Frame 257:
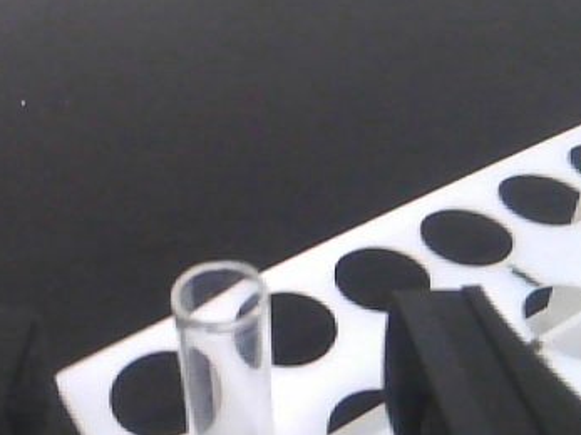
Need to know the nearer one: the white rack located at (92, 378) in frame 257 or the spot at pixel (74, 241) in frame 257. The white rack located at (92, 378) in frame 257.
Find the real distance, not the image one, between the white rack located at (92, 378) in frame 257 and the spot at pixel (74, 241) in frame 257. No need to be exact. 183 millimetres.
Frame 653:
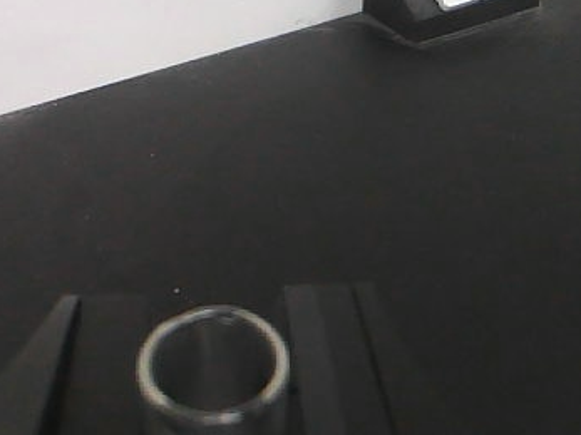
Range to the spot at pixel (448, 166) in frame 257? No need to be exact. 401 millimetres.
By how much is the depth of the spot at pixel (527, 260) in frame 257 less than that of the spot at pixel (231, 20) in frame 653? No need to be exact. 554 millimetres.
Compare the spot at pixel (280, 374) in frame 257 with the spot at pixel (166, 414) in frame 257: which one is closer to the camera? The spot at pixel (280, 374) in frame 257.
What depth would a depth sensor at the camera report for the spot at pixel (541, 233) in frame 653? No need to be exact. 565 millimetres.
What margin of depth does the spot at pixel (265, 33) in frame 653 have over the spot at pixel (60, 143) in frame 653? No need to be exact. 130 millimetres.
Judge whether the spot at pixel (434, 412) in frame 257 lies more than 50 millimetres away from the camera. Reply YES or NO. YES.
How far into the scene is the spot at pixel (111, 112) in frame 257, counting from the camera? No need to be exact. 431 millimetres.
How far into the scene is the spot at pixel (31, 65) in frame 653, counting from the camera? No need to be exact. 690 millimetres.
